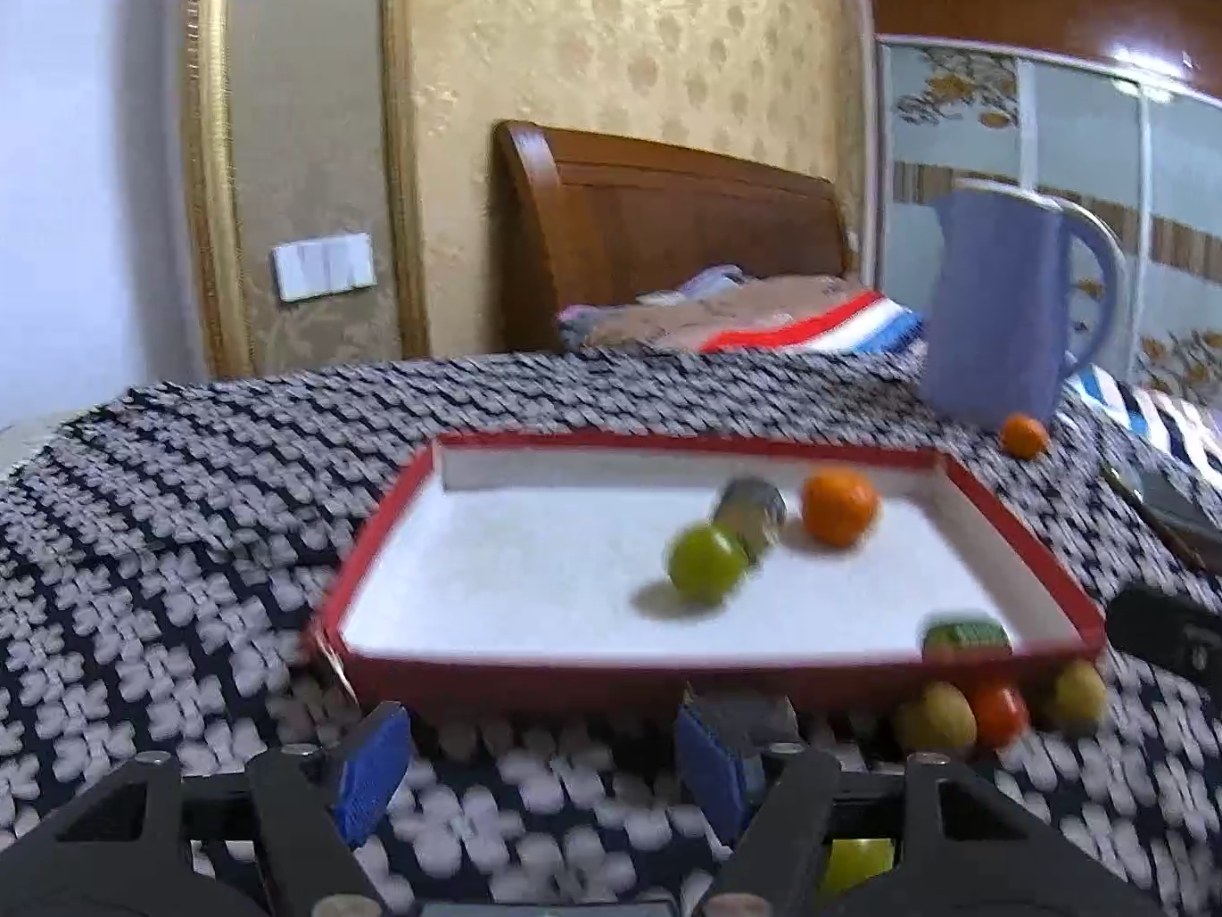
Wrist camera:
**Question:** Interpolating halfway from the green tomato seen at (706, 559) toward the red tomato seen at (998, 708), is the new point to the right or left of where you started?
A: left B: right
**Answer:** B

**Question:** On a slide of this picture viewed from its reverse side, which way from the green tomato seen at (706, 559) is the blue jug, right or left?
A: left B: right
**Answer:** A

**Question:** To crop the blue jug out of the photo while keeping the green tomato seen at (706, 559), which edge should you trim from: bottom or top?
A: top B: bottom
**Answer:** A

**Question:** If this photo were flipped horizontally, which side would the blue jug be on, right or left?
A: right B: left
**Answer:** B

